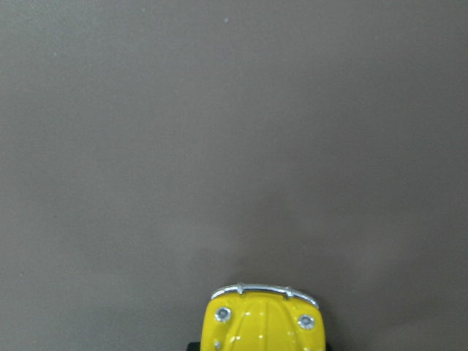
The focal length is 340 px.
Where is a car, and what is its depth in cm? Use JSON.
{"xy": [252, 317], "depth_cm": 12.6}
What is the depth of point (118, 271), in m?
0.16
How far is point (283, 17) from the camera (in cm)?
13.8
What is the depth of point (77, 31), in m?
0.15
